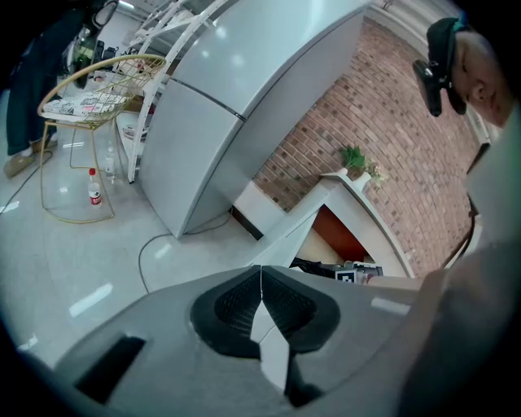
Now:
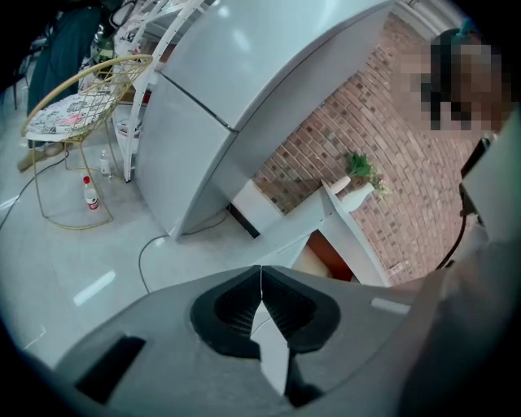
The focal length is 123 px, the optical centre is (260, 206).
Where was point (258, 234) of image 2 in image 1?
[261, 235]
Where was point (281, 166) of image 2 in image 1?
[280, 166]
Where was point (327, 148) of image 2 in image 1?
[322, 145]
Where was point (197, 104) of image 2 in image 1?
[207, 99]
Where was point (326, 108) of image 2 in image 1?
[317, 110]
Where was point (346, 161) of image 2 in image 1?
[341, 156]
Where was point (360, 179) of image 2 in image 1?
[356, 171]
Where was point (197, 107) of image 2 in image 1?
[207, 101]
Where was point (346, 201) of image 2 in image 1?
hidden
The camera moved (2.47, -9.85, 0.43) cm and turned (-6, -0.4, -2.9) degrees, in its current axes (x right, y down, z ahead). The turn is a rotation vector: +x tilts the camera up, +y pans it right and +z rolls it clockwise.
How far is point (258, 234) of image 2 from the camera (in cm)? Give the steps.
Match in image 1: (261, 235)
Lens distortion: small
With the camera's turn undone = (261, 235) rotated by (6, 0.4, 2.9) degrees = (261, 222)
Parallax in y = 222 - 234 = -12 px
Pixels from centre = 222 - 206 = 16 px
Depth = (focal length * move down - pixels from centre * move ahead) / parallax = (123 * (-9.85) - 16 * 0.43) / (-12) = (-1211.55 - 6.88) / (-12) = -1218.43 / (-12) = 101.5 cm
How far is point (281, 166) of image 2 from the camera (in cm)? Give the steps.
Match in image 1: (280, 166)
Lens distortion: small
With the camera's turn undone = (280, 166) rotated by (6, 0.4, 2.9) degrees = (284, 152)
Parallax in y = 152 - 166 = -14 px
Pixels from centre = 152 - 206 = -54 px
Depth = (focal length * move down - pixels from centre * move ahead) / parallax = (123 * (-9.85) - (-54) * 0.43) / (-14) = (-1211.55 - (-23.22)) / (-14) = -1188.33 / (-14) = 84.9 cm
